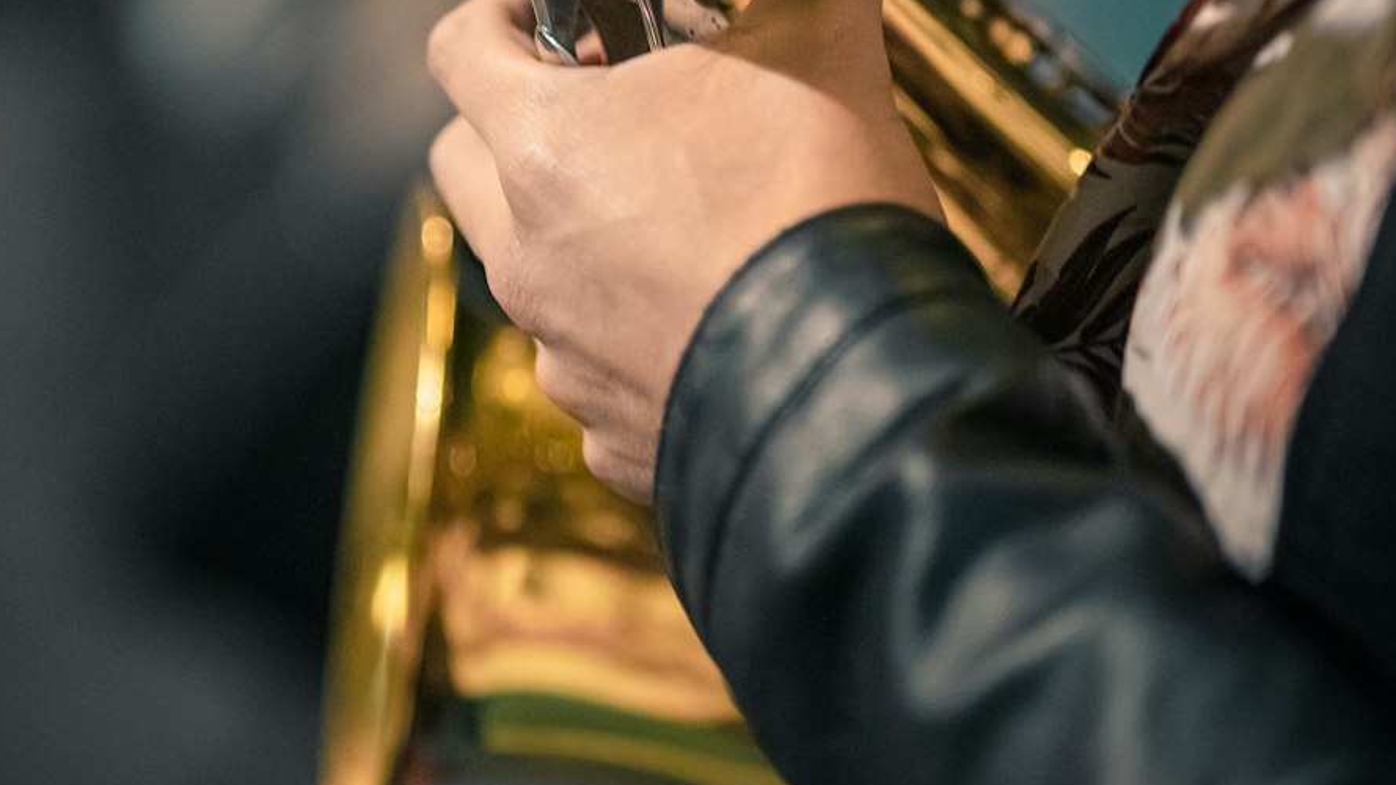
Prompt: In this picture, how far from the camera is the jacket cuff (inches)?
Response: 24.0 in.

